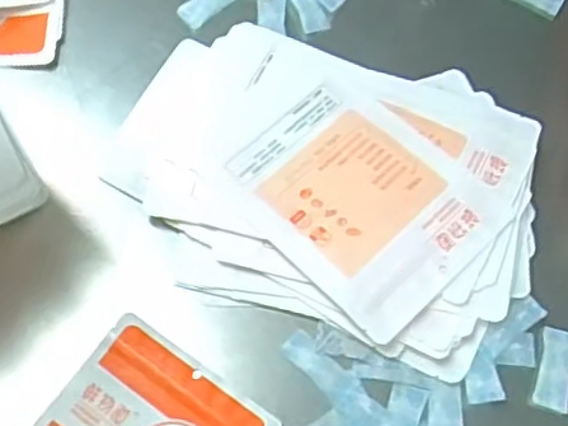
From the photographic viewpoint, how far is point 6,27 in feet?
2.39

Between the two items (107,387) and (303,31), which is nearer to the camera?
(107,387)

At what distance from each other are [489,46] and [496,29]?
0.067 feet

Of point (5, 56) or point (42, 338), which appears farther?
point (5, 56)

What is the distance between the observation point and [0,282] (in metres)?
0.64

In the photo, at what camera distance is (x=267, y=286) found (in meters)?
0.65

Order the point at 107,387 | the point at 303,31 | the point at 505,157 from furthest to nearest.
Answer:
1. the point at 303,31
2. the point at 505,157
3. the point at 107,387

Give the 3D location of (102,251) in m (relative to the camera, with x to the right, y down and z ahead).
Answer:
(-0.159, 0.033, 0.660)

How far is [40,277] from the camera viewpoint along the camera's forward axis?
0.65 meters

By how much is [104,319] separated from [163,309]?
51 mm

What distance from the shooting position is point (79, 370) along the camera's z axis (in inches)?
24.66

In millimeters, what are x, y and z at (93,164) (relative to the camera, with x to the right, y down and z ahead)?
(-173, -44, 686)

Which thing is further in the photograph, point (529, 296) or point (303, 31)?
point (303, 31)

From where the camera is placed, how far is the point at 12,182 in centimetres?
66.6

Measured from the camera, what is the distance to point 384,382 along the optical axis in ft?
2.12

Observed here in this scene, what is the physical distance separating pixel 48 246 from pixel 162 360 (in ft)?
0.46

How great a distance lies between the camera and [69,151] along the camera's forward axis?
688 millimetres

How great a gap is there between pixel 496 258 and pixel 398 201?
0.09 metres

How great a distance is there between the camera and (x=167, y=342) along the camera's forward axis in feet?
2.11

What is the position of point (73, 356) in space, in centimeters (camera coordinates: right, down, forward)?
(-17.7, 12.1, 62.9)

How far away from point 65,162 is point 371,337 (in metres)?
0.31

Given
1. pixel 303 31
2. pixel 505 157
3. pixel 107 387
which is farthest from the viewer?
pixel 303 31

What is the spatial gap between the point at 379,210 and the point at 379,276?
5.9cm
